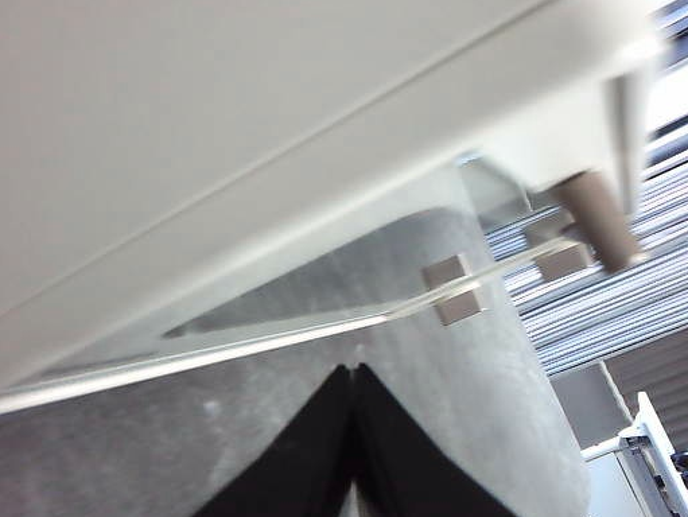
Prompt: Please report the distance between the lens and the point at (283, 4). (in cm)
Response: 10.3 cm

Prompt: does the point at (353, 451) exceed 8.4 cm in distance from the camera
Response: Yes

Prompt: Find the distance between the point at (319, 67) and the point at (353, 451). (in cm)
Response: 6.7 cm

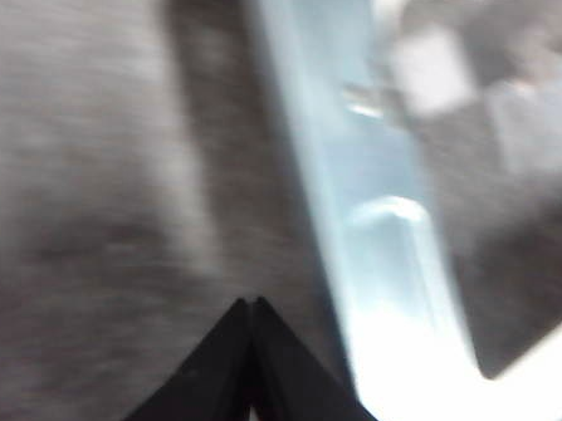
Prompt: Please report the distance between the lens and the point at (96, 15). (in cm)
Response: 12.5 cm

Prompt: does the point at (453, 35) exceed 50 cm in distance from the camera
Response: No

Prompt: Find the distance between the point at (453, 35) and the point at (103, 326). (in cm)
Response: 15.8 cm

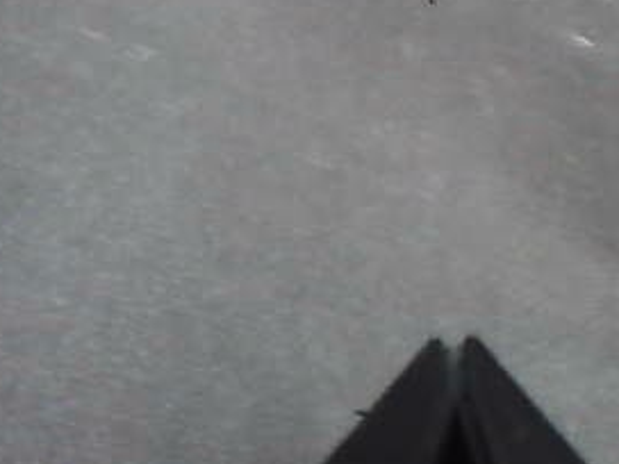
Prompt: Please report the distance between the lens and the point at (89, 103). (in cm)
Response: 33.8 cm

Prompt: does the point at (410, 335) exceed 10 cm in distance from the camera
Response: Yes

Prompt: Find the distance between the point at (44, 403) and the point at (89, 103). (in cm)
Response: 11.6 cm

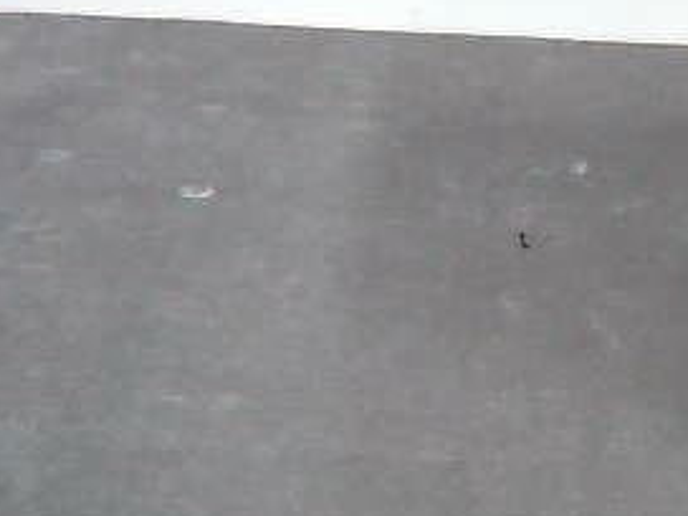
Prompt: Please report the distance between the lens and the point at (302, 254). (in cm)
Response: 47.0 cm

Prompt: does the point at (491, 464) exceed 50 cm in distance from the camera
Response: No

Prompt: Find the distance between the point at (34, 292) and the point at (216, 309). (in cm)
Response: 6.9 cm

